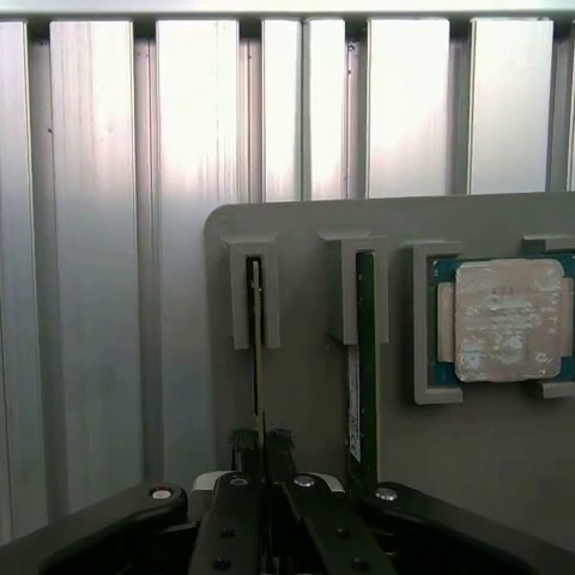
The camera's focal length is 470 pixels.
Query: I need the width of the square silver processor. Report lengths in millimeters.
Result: About 42 millimeters.
